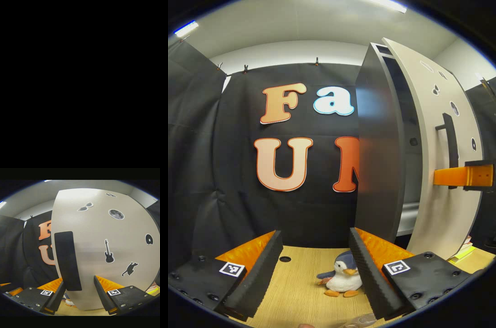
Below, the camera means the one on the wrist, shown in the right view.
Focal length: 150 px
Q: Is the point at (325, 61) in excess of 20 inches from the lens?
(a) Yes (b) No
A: a
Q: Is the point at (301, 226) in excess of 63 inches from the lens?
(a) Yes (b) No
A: b
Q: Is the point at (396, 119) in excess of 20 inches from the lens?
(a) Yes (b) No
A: b
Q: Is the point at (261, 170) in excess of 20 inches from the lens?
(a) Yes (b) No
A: a
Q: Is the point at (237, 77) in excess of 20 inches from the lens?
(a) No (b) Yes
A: b
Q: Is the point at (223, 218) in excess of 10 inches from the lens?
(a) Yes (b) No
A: a
